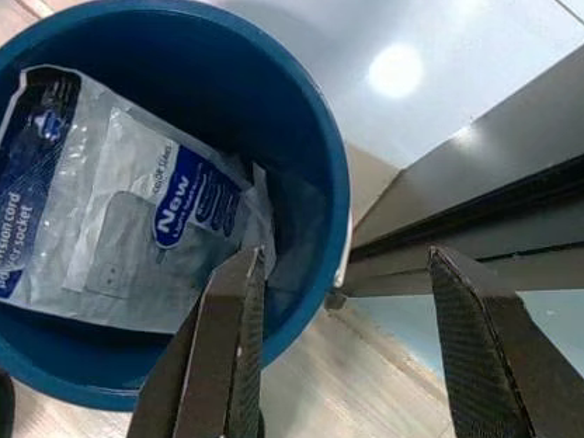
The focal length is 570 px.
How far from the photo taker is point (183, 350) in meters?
0.08

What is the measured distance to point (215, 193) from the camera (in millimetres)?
580

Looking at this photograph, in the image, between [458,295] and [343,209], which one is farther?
[343,209]

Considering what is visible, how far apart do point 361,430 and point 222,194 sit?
33.0 centimetres

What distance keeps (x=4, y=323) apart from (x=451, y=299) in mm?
398

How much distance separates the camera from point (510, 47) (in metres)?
0.79

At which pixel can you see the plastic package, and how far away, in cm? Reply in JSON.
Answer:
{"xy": [105, 218], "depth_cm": 46.5}

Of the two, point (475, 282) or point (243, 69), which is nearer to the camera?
point (475, 282)

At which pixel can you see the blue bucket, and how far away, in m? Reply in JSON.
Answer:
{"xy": [316, 162], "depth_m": 0.463}

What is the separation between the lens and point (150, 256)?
521 mm

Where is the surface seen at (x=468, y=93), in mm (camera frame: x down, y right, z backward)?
(-170, 238, -767)

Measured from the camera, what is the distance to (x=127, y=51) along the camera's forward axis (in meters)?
0.47

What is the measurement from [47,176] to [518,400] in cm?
41.4

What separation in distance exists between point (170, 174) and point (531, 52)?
1.812 feet

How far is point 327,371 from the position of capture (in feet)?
2.27

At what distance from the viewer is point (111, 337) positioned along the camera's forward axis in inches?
20.76

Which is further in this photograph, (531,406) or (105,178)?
(105,178)

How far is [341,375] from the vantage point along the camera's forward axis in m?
0.69

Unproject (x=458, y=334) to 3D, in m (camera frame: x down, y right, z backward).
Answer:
(0.019, 0.028, -0.097)
